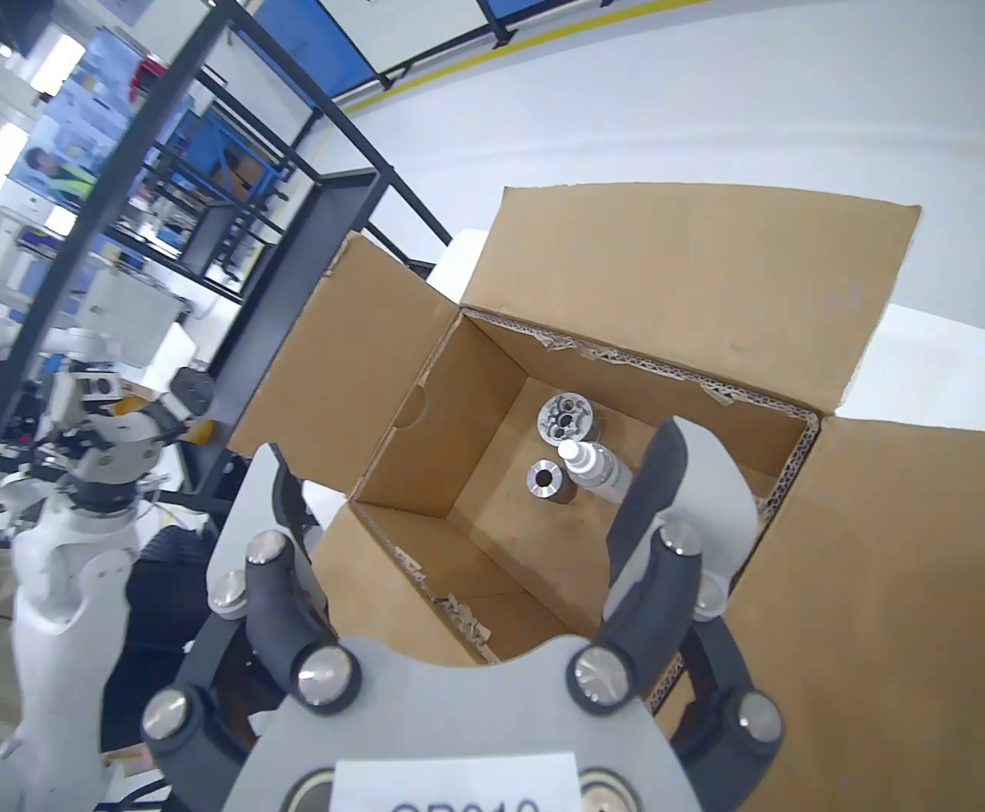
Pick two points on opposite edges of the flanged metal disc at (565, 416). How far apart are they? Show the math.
Actual size ≈ 6.1 cm
Endpoints: (536, 422), (593, 412)
Size in pixels = √((593 - 536)² + (422 - 412)²) = 58 px
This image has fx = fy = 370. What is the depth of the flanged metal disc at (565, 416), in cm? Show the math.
Depth = focal length · actual size / size in pixels = 370 · 6.1 / 58 = 38.9 cm
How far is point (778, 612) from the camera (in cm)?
15.8
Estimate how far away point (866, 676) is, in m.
0.13
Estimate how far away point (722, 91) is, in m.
1.28
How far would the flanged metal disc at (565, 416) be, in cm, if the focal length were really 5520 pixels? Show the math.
Depth = focal length · actual size / size in pixels = 5520 · 6.1 / 58 = 580.6 cm
